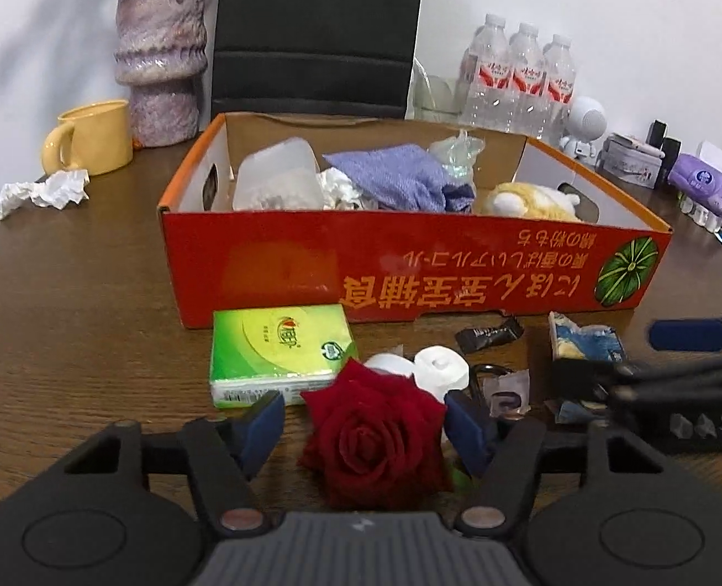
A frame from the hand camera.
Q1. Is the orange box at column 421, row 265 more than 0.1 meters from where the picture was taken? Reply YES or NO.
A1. YES

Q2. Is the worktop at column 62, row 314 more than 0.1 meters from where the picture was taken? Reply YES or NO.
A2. YES

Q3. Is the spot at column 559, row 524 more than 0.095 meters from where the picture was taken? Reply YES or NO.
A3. NO

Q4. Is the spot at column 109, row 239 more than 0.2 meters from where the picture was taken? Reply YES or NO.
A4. YES

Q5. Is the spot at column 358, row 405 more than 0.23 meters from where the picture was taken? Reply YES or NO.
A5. NO

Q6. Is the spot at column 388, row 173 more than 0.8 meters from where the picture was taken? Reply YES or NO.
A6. NO

